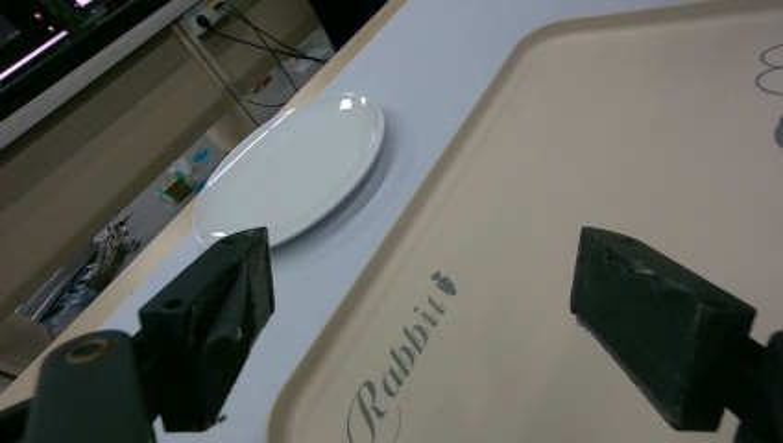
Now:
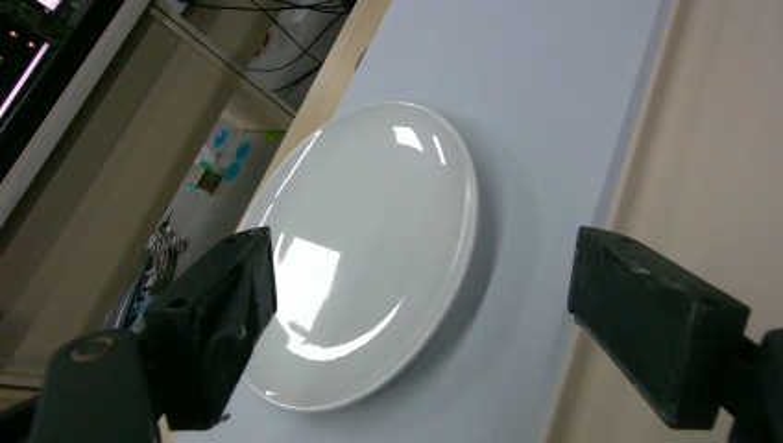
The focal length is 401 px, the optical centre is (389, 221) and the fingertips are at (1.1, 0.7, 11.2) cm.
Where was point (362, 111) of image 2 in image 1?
[332, 98]
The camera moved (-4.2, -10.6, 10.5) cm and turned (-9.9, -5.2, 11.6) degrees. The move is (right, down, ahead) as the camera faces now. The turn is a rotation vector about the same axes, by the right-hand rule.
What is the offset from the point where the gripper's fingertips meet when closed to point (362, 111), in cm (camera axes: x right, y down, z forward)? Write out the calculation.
Match in image 1: (332, 98)
Lens distortion: small
With the camera's turn undone = (332, 98) rotated by (9.9, 5.2, -11.6) degrees = (334, 31)
Disparity in y = 31 - 111 = -80 px
Pixels from centre = 31 - 221 = -190 px
Depth = (focal length * move down - pixels from centre * move ahead) / disparity = (401 * (-10.6) - (-190) * 10.5) / (-80) = (-4250.6 - (-1995)) / (-80) = -2255.6 / (-80) = 28.2 cm
Right of the camera = (x - centre x) * depth / focal length = (362 - 389) * 28.2 / 401 = -1.9 cm
Down from the camera = (y - centre y) * depth / focal length = (111 - 221) * 28.2 / 401 = -7.7 cm
From the fingertips = (right, down, depth) - fingertips = (-1.9, -7.7, 28.2) - (1.1, 0.7, 11.2) = (-3.0, -8.4, 17.0) cm
Between the fingers? no
